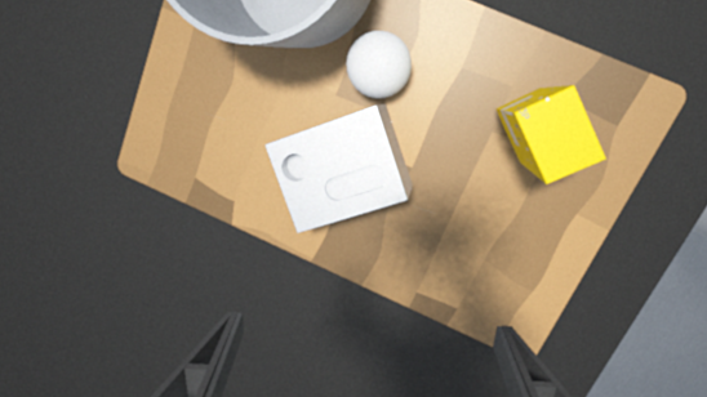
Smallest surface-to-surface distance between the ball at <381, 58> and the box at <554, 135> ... 2.9 in
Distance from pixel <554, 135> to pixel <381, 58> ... 5.3 in
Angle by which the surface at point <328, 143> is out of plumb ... 90 degrees
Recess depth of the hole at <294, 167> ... 0.6 in
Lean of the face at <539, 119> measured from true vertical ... 90 degrees
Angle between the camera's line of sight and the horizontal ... 74 degrees
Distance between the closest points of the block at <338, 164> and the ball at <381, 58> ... 0.2 in
